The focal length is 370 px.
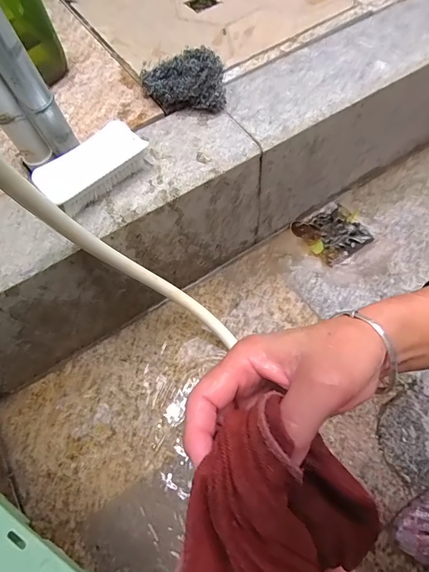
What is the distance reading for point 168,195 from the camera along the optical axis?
40.7 centimetres

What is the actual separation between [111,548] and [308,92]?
607 mm

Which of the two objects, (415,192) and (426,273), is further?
(415,192)

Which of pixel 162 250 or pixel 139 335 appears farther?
pixel 139 335

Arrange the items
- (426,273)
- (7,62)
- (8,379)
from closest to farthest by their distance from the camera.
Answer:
(7,62), (8,379), (426,273)

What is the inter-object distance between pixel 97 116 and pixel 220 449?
17.21 inches

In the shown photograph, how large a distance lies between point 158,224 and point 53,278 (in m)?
0.130

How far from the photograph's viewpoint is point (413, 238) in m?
0.588

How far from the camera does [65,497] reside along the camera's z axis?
1.515ft

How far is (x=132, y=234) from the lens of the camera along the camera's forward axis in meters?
0.415

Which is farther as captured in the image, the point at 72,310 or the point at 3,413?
the point at 3,413

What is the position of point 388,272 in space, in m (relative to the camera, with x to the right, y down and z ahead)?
(0.268, -0.020, 0.563)

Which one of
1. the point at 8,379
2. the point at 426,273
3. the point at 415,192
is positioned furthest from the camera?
the point at 415,192

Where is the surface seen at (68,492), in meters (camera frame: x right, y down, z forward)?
(-0.186, 0.263, 0.465)

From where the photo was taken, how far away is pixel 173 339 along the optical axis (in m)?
0.547

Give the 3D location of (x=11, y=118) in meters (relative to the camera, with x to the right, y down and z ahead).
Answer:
(-0.212, -0.174, 0.381)

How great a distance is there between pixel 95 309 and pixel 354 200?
1.514 feet

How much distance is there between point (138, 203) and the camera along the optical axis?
1.316ft

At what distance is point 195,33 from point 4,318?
0.473m

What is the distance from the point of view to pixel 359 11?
0.522 m

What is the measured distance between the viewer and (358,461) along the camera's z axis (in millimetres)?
452

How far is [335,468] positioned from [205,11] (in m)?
0.634

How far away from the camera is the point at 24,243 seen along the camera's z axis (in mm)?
386
